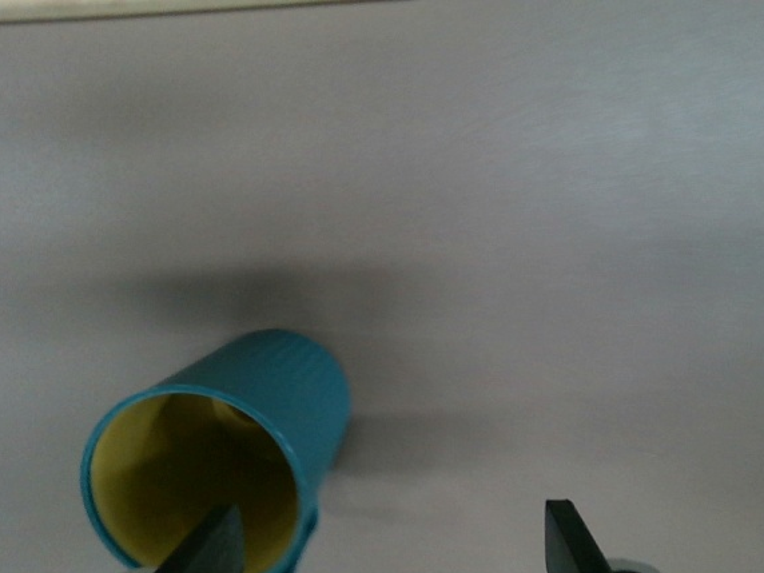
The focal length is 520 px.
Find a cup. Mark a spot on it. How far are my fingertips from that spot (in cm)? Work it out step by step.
Where the fingertips would meet: at (394, 510), depth: about 16.4 cm
Cup: at (242, 428), depth: about 25.8 cm
Forward = object depth - fingertip depth = 25.8 - 16.4 = 9.4 cm
Right of the fingertips: about -8.2 cm
Down from the fingertips: about -0.7 cm
Distance = sqrt(forward^2 + right^2 + down^2) = sqrt(9.4^2 + (-8.2)^2 + (-0.7)^2) = 12.5 cm
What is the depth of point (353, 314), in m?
0.252
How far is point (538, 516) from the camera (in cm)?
27.0
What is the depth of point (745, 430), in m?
0.254
